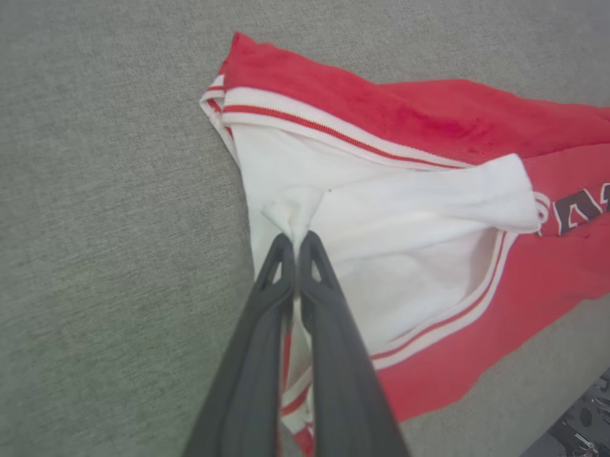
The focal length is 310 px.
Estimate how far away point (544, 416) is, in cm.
19.5
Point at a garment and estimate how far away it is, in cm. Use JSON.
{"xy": [498, 205], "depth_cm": 15.7}
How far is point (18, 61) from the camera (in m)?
0.147
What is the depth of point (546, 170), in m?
0.207
